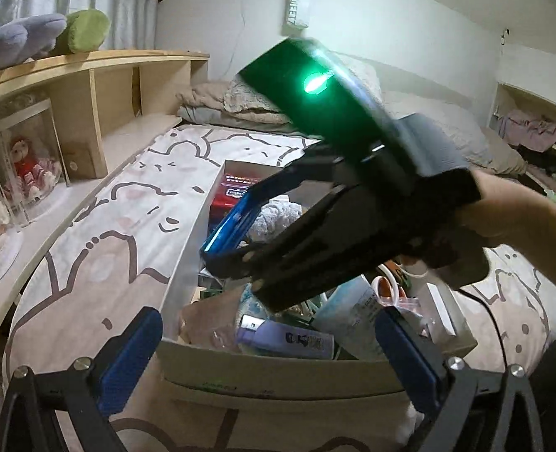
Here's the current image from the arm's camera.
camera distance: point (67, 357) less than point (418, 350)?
No.
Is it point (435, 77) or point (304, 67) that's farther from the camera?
Point (435, 77).
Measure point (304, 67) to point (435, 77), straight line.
~174.2cm.
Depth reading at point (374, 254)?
~10.7cm.
